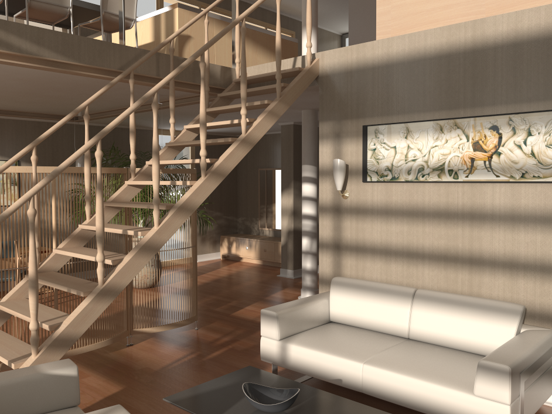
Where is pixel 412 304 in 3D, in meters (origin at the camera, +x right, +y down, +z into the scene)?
(0.98, 0.70, 3.76)

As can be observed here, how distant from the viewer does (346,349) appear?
3.50 m

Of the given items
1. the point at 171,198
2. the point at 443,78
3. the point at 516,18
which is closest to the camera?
the point at 516,18

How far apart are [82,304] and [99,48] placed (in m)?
2.24

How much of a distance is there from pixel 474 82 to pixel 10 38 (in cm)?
342

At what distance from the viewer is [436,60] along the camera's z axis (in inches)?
158

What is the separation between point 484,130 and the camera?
12.4 feet

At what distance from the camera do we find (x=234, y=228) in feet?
33.8

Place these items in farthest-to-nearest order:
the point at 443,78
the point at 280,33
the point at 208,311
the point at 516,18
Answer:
the point at 208,311 → the point at 280,33 → the point at 443,78 → the point at 516,18

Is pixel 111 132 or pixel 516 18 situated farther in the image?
pixel 111 132

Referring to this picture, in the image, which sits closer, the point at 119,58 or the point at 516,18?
the point at 516,18

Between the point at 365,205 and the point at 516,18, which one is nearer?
the point at 516,18

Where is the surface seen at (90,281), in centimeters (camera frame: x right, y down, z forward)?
(-126, 51, 351)

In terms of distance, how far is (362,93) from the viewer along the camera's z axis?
4476 millimetres

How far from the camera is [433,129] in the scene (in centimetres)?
405

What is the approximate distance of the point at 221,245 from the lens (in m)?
9.88

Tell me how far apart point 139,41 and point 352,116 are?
3486mm

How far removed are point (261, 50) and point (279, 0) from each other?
2.88 m

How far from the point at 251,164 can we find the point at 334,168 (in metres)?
5.65

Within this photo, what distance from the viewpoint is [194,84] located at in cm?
504

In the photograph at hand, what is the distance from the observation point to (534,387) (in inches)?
118

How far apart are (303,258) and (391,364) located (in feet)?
11.2

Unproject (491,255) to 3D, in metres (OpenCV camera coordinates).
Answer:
(1.57, 0.35, 3.82)
